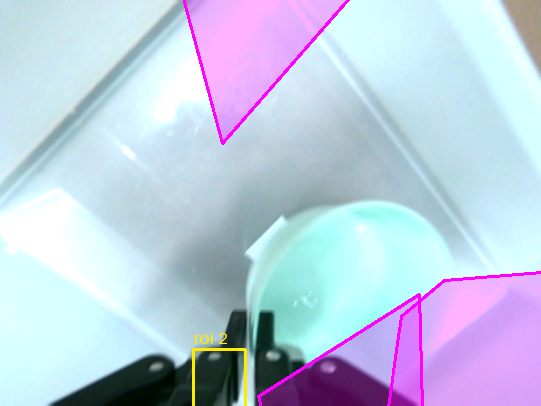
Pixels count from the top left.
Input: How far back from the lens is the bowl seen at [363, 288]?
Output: 8.6 in
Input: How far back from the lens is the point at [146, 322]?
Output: 8.6 in
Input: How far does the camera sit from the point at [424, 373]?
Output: 9.8 in
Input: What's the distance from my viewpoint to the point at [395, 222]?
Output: 7.7 in
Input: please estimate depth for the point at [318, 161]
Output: 7.9 in
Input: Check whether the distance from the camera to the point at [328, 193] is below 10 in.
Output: yes
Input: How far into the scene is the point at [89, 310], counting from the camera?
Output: 8.3 in
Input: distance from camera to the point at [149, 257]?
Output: 8.1 in
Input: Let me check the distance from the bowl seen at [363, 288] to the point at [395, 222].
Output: 2.1 in
